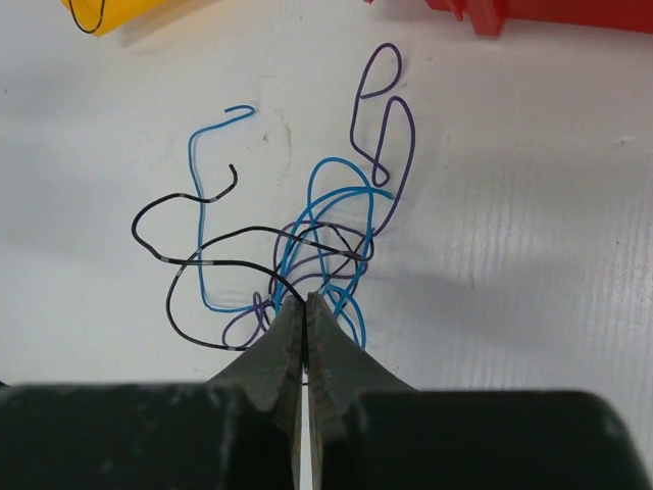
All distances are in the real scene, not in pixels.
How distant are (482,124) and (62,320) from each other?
352 millimetres

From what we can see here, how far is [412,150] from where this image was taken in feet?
0.737

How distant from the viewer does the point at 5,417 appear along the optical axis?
0.030 meters

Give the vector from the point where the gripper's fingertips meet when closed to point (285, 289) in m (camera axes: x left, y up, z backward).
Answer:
(0.018, -0.007, -0.110)

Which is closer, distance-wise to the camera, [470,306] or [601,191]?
[601,191]

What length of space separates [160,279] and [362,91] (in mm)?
186

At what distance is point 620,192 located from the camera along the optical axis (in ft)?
0.607

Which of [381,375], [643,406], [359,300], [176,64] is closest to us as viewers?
[381,375]

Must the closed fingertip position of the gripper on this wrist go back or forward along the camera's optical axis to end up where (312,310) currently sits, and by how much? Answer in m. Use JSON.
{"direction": "back", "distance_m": 0.025}

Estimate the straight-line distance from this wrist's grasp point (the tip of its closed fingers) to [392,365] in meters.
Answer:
0.101

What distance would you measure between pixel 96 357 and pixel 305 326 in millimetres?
297

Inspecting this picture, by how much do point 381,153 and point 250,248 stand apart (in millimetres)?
98

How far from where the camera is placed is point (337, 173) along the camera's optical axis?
0.800 ft

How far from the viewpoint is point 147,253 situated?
0.312 metres

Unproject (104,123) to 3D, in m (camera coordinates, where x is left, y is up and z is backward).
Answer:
(0.172, 0.094, -0.333)

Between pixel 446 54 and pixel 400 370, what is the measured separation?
0.521 feet

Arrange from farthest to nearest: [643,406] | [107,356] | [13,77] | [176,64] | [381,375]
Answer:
[13,77] > [107,356] > [176,64] > [643,406] > [381,375]

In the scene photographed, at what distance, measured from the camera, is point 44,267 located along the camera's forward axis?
372 millimetres

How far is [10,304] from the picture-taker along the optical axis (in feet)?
1.303

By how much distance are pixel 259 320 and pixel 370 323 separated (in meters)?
0.073

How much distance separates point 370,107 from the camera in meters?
0.235

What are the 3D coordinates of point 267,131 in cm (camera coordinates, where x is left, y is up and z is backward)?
(3.5, 6.8, -26.4)

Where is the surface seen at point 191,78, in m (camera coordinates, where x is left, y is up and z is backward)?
(0.091, 0.112, -0.292)

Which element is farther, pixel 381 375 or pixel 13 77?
pixel 13 77

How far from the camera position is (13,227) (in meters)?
0.394

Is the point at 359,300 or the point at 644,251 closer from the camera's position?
the point at 644,251

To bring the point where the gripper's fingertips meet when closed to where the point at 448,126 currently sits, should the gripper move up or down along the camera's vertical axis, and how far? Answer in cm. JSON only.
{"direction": "up", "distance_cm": 7.7}
